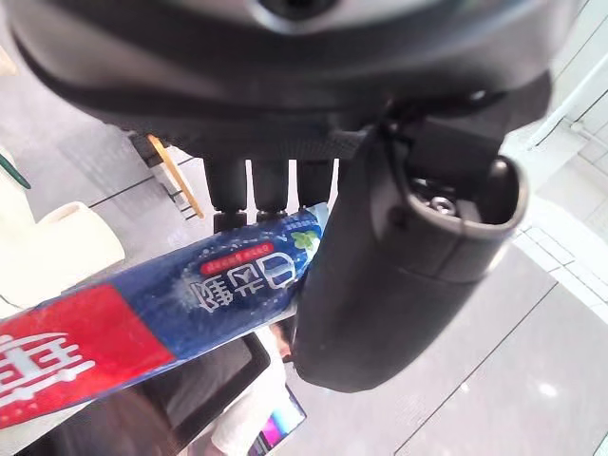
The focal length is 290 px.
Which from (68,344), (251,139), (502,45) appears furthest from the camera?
(68,344)

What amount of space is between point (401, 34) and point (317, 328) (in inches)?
2.48

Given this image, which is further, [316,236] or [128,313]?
[316,236]

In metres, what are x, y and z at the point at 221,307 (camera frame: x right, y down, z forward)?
(-0.029, 0.024, 0.097)

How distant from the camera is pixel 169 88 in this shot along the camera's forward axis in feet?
0.15

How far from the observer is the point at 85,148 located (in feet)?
1.95

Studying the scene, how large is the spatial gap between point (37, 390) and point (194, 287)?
55 mm

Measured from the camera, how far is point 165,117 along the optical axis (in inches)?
2.07

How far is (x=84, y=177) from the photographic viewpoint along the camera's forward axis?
2.089 ft

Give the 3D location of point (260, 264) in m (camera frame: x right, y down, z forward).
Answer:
(-0.016, 0.010, 0.102)

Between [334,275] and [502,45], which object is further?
[334,275]

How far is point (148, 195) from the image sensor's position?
2.559ft

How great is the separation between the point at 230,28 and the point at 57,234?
0.38 meters

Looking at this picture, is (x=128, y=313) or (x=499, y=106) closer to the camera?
(x=499, y=106)

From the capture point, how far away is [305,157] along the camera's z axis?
0.09m

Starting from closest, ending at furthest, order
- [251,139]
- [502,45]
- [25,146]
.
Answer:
1. [502,45]
2. [251,139]
3. [25,146]

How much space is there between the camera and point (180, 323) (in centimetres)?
9.4

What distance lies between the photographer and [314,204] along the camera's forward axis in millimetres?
128

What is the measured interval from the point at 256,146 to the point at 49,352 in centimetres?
9.2

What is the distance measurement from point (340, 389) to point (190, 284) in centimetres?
5.9

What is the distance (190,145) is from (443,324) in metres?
0.08

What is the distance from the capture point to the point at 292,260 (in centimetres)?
10.4

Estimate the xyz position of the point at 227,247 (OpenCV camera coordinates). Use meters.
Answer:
(-0.028, 0.004, 0.104)
